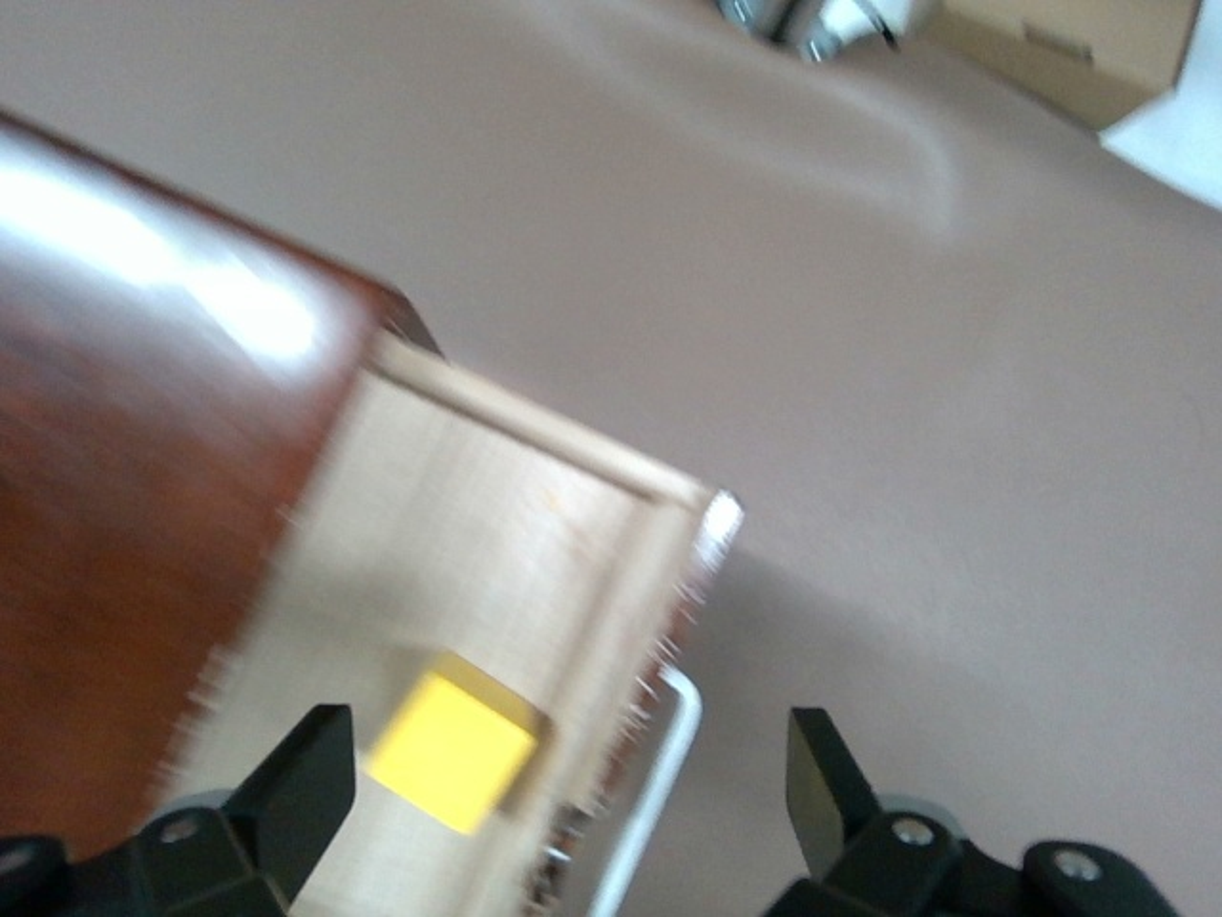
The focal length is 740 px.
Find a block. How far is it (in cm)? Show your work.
Pixel: (451, 749)
Edge pixels: (400, 707), (511, 782)
Size in the image = sqrt((511 - 400)**2 + (782 - 707)**2) = 134 px
Physical size ~ 5.6 cm
Depth = focal length * physical size / size in the image = 740 * 5.6 / 134 = 30.9 cm
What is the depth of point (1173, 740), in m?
0.518
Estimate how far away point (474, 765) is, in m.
0.304
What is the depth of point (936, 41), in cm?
52.3
